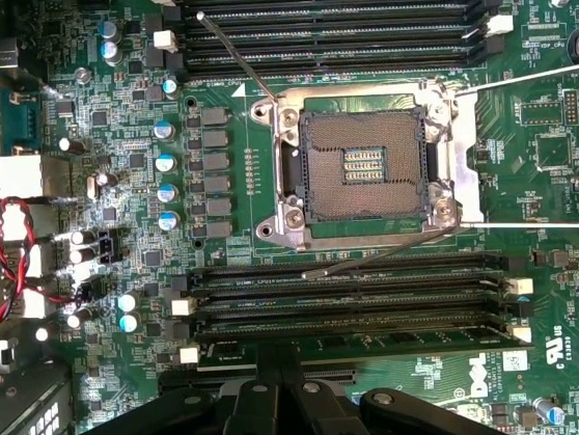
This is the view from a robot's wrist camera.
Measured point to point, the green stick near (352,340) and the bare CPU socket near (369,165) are 0.08 m apart.
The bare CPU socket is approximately 0.06 m in width.
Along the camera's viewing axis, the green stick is 0.18 m out.
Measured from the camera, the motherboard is 0.19 m away.
